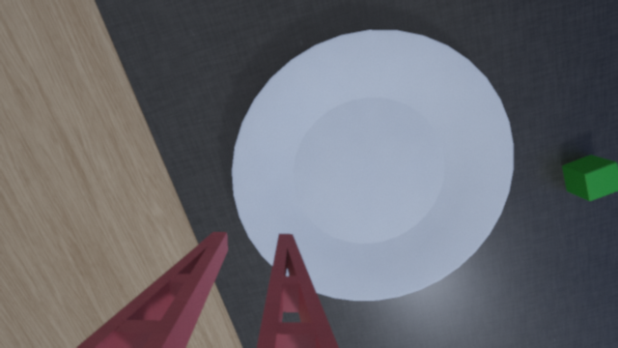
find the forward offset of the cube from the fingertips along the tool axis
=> about 201 millimeters
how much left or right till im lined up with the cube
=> right by 283 millimeters
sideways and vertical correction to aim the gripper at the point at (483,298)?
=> right by 219 millimeters and down by 192 millimeters
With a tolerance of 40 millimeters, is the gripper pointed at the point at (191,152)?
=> no
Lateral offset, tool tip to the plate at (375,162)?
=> right by 84 millimeters
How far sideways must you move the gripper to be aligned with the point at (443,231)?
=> right by 158 millimeters
